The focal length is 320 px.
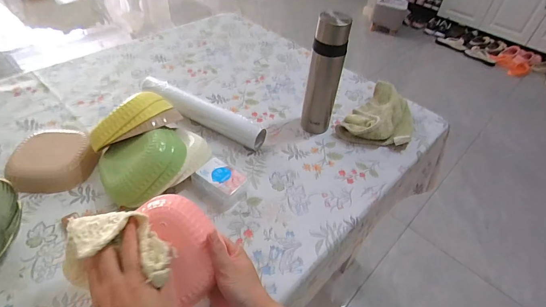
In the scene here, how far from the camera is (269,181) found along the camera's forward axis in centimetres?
59.2

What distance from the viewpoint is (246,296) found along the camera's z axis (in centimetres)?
37.8

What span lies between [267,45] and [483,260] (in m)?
1.265

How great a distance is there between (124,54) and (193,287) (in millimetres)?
718

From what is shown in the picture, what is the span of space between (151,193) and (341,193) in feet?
1.068

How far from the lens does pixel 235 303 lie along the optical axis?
0.381m

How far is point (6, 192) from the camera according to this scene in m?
0.482

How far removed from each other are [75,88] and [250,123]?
0.440 meters

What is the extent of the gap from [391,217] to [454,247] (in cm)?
28.9

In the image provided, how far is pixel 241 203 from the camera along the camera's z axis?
1.795 feet

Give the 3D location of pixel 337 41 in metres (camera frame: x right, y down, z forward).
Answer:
(0.115, -0.199, 0.569)

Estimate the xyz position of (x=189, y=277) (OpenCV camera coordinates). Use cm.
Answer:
(-10.1, 15.0, 38.6)

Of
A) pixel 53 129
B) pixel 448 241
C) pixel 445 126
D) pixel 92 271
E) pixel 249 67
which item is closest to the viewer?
pixel 92 271

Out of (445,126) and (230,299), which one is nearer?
(230,299)

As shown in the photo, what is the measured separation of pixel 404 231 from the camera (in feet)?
4.655

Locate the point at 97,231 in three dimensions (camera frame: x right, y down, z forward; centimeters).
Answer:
(-19.8, 8.9, 36.4)

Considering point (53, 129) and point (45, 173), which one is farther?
point (53, 129)

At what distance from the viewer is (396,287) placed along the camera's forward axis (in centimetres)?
122.2

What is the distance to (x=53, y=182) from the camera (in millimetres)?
544

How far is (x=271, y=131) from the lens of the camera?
2.269 ft

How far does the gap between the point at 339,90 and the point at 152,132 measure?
1.660ft

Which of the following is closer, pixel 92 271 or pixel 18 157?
pixel 92 271

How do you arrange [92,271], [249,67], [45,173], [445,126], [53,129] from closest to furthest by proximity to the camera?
[92,271]
[45,173]
[53,129]
[445,126]
[249,67]
